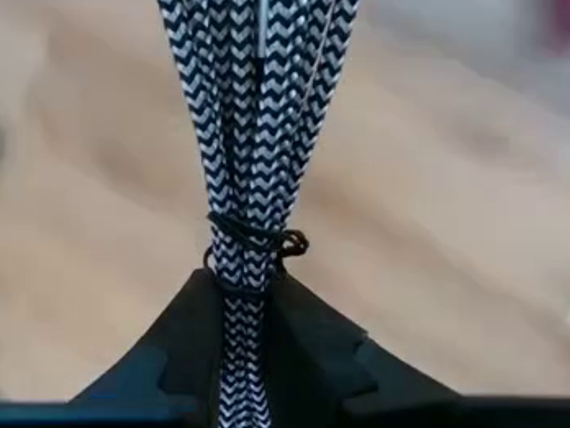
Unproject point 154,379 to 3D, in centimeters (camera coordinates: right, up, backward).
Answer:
(-1.5, -1.9, -6.1)

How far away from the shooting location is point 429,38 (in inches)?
9.31

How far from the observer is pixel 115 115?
0.248 m

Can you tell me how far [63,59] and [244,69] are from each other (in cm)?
19.7

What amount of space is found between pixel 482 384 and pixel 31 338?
22.4 cm

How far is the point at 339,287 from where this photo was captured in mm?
257

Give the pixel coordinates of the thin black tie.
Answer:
(253, 243)

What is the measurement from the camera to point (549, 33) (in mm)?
234

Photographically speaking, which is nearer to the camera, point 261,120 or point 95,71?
point 261,120

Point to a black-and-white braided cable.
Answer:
(248,48)

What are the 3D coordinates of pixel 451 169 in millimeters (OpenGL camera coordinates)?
(71, 19, -246)

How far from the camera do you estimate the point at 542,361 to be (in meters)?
0.260

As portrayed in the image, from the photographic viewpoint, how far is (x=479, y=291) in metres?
0.255

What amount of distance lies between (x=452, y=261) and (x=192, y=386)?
0.210m

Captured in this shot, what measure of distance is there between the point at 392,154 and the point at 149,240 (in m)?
0.120

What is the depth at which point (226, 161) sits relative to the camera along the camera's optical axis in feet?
0.289

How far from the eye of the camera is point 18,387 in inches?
10.79

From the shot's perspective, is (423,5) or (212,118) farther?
(423,5)
